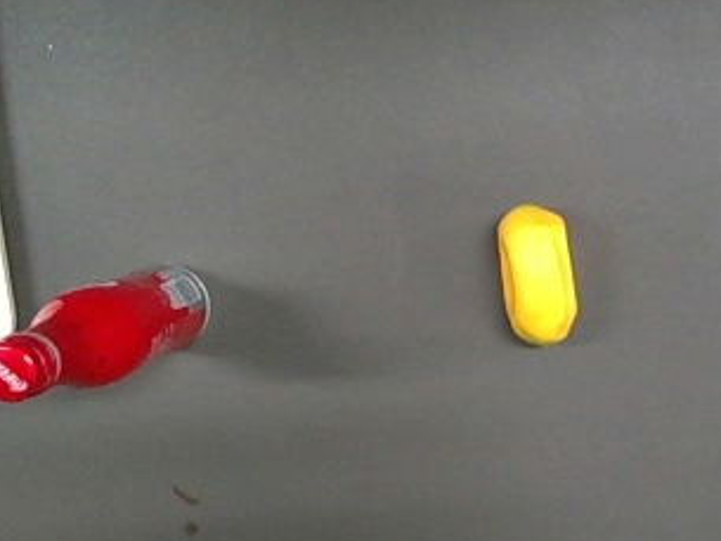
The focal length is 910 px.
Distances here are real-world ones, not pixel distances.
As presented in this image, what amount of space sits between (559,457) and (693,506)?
0.095 metres

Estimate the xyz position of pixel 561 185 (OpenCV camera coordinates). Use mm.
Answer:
(123, -52, 549)

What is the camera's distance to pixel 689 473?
556mm

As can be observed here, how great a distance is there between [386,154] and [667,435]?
250 millimetres

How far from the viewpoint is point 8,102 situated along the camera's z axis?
59.6 cm

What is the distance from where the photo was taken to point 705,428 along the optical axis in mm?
552

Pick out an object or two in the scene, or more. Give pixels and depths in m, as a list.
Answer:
- bottle (98, 336): 0.456 m

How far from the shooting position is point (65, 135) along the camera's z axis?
59.3 centimetres

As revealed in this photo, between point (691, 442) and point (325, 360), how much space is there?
24.0 centimetres

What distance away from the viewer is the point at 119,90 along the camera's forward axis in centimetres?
58.4

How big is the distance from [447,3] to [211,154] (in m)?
0.169

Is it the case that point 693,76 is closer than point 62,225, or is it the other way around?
point 693,76

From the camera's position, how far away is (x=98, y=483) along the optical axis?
2.024ft

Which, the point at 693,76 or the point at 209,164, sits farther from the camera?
the point at 209,164

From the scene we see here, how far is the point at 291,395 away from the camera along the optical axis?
1.936 feet

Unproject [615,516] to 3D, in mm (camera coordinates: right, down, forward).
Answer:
(165, 160, 566)

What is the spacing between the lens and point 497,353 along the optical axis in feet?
1.858
